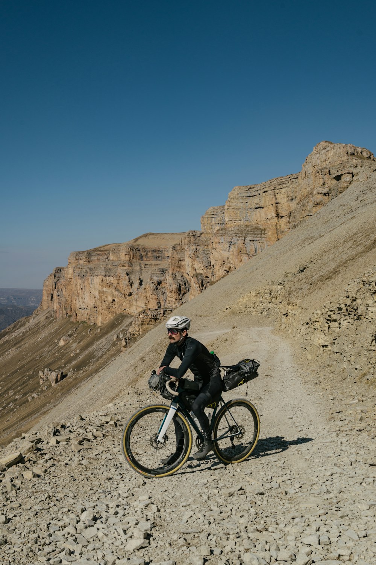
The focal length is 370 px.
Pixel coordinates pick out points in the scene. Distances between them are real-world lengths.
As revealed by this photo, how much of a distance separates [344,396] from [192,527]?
604 centimetres

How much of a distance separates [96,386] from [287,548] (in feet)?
110

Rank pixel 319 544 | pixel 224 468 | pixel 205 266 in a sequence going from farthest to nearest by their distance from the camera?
pixel 205 266, pixel 224 468, pixel 319 544

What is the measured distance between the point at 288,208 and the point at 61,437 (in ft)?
222

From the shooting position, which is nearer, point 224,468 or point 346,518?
point 346,518

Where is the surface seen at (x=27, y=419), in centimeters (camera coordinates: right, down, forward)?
(-2219, 1891, 5053)

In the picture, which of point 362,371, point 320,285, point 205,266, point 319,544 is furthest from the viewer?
point 205,266

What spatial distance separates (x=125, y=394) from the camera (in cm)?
1259

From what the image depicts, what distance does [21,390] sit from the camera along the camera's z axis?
73.6m

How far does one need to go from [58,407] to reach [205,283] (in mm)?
38554

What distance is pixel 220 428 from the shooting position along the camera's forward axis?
5.73 metres

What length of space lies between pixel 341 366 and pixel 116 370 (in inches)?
1106

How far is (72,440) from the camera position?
6566mm

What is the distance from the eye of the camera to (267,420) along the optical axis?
780 centimetres

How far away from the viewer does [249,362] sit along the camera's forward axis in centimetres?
593

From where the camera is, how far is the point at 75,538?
12.7 feet

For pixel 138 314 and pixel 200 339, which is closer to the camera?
pixel 200 339

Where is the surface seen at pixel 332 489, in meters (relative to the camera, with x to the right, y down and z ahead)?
(1.79, 2.56, 4.52)

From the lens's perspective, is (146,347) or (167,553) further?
(146,347)

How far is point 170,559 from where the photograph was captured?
3.51m

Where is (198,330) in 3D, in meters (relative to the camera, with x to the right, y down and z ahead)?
(0.90, 4.19, 31.70)

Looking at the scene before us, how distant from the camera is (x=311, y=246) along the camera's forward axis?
38.2 metres

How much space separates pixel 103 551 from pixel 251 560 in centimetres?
147
